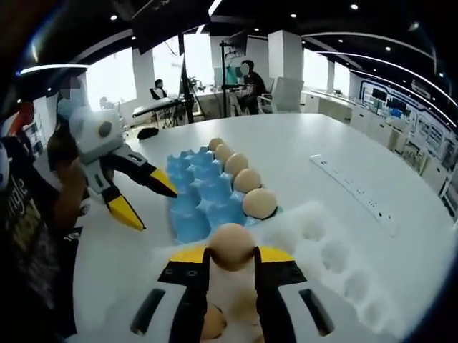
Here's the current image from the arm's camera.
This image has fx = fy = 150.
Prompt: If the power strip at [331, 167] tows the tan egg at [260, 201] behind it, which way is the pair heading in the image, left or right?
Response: right

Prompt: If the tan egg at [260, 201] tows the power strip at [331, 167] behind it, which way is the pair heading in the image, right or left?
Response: left

